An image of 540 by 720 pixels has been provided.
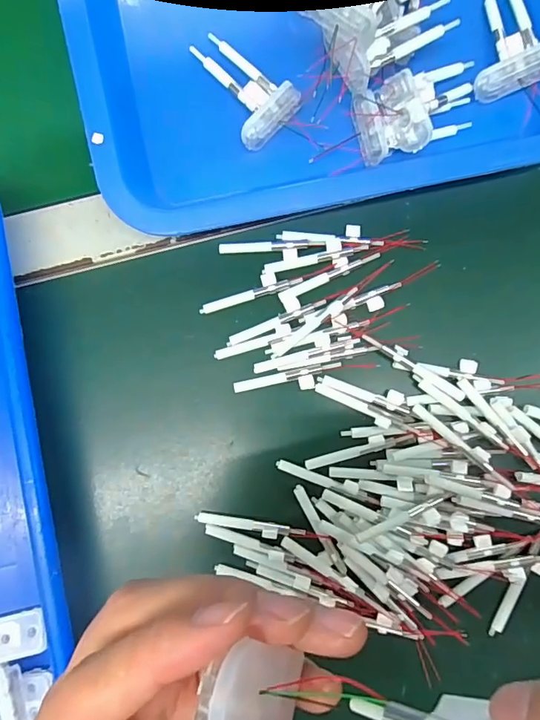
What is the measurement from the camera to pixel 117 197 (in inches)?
9.58

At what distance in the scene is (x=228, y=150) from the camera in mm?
267

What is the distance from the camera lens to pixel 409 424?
25.7 centimetres

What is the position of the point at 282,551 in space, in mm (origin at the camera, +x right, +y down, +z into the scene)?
(7, 102, 252)

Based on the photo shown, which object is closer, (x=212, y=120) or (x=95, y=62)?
(x=95, y=62)

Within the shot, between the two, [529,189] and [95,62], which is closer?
[95,62]

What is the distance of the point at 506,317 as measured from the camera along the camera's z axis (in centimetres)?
26.9

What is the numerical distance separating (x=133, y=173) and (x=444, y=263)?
17.7 centimetres

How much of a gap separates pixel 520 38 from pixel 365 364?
0.630 feet

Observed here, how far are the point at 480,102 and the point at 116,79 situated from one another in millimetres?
199

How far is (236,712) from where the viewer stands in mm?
102

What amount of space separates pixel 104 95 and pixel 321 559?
10.45 inches

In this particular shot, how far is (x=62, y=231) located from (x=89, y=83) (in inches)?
3.18

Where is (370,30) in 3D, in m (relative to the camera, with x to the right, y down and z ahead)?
(0.046, -0.150, 0.215)

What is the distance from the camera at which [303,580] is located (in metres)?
0.25

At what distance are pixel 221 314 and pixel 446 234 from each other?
0.444ft

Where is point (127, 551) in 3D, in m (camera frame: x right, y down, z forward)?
(-0.078, 0.104, 0.257)

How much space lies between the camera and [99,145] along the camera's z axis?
24.1cm

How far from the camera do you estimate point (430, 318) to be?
0.869ft

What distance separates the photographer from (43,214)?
0.28 metres
